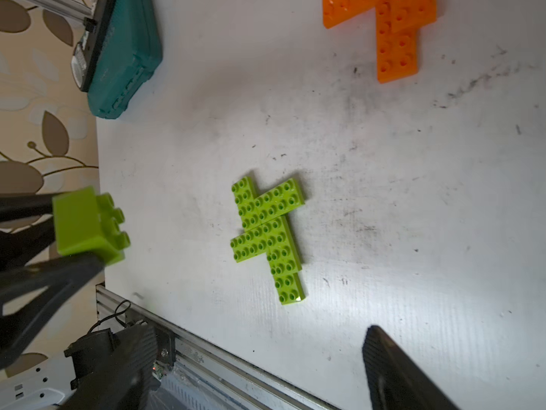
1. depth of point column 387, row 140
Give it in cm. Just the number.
24.6
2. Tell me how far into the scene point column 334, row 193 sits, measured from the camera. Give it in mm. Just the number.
280
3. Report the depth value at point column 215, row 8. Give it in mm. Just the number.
366
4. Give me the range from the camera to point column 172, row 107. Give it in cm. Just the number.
44.2
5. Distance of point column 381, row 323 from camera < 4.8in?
Nope
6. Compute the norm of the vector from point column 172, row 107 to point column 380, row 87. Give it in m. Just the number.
0.348
